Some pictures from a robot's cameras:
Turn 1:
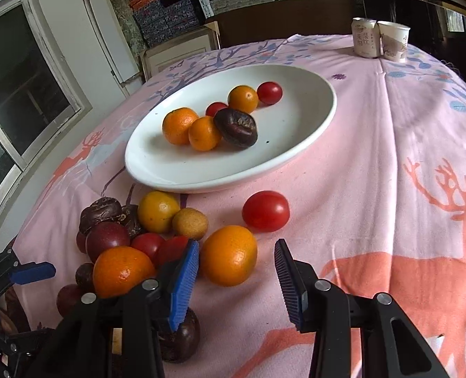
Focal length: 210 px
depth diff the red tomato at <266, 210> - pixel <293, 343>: 4.6 centimetres.
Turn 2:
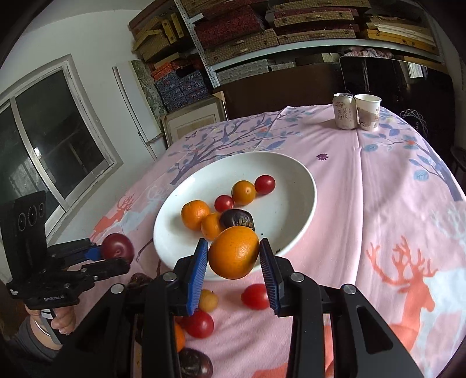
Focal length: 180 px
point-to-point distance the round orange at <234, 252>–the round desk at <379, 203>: 22.1 centimetres.
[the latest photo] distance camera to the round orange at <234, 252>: 10.8 centimetres.
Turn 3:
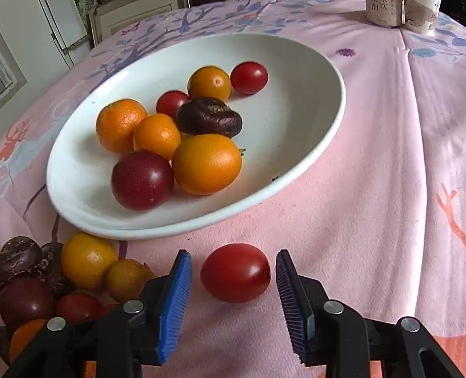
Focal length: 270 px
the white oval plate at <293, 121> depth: 19.1 centimetres.
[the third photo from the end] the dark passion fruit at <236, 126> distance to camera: 19.4 centimetres.
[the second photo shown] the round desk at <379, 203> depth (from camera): 19.2 centimetres.
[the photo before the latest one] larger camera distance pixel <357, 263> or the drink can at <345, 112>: The drink can at <345, 112>.
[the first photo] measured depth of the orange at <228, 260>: 11.3 centimetres.
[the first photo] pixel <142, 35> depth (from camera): 127.0 centimetres.
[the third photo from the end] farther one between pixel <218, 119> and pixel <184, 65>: Pixel <184, 65>.
